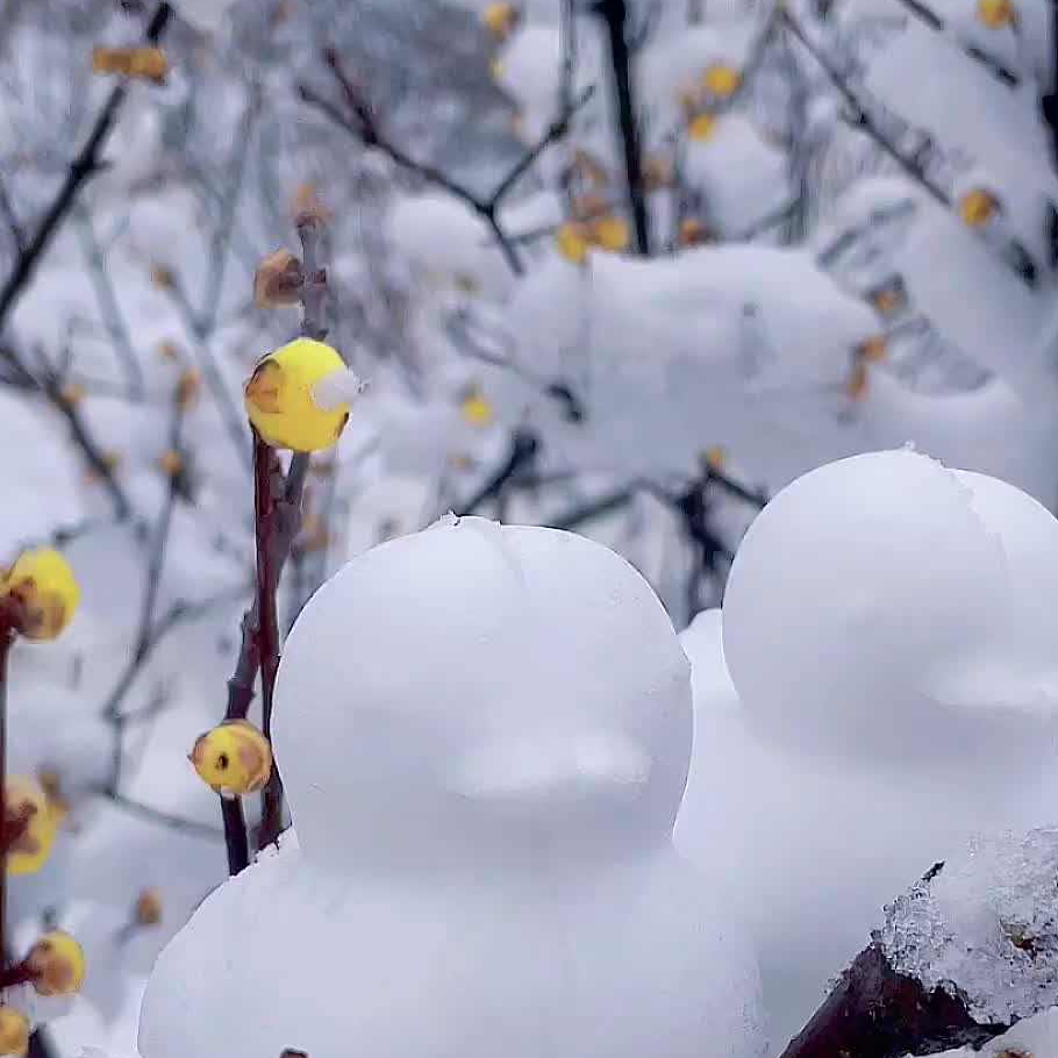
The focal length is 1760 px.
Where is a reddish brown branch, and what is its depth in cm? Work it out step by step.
Position in the image: (266, 617)
Endpoints: (254, 430), (271, 845)
Apparent span = sqrt((271 - 254)^2 + (845 - 430)^2) = 415 px
Physical span: about 5.3 cm
Distance = focal length * physical span / apparent span = 1760 * 5.3 / 415 = 22.5 cm
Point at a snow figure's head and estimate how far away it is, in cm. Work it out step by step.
Position in the image: (481, 705)
Endpoints: (276, 717), (686, 691)
Apparent span = sqrt((686 - 276)^2 + (717 - 691)^2) = 411 px
Physical span: about 4.3 cm
Distance = focal length * physical span / apparent span = 1760 * 4.3 / 411 = 18.4 cm
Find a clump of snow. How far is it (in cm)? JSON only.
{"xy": [1003, 921], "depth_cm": 15.6}
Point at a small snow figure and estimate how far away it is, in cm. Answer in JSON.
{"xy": [484, 903], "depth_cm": 18.7}
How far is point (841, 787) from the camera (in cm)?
20.9
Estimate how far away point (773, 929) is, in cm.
20.8
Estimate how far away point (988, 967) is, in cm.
15.6
